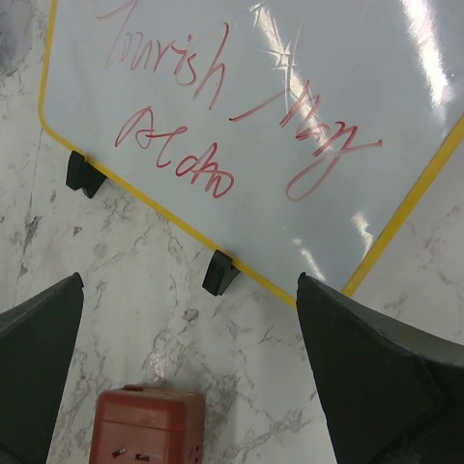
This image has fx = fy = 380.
left/right shift for the whiteboard seen at (277,125) (inches) = right: 2.0
the whiteboard seen at (277,125) ahead of fingertips along the tool axis (inches) = 4.2
